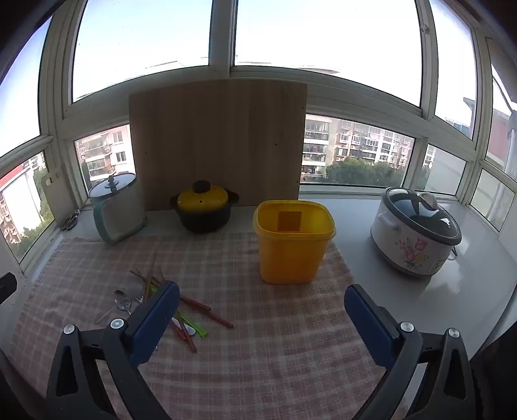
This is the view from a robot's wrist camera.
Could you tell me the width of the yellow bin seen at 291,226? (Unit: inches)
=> 4.8 in
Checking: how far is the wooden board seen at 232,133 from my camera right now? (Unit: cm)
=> 53.9 cm
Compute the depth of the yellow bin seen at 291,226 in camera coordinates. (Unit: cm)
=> 43.4 cm
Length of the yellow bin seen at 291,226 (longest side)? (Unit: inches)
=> 6.8 in
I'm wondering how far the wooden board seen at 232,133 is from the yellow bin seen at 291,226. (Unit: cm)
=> 32.9 cm
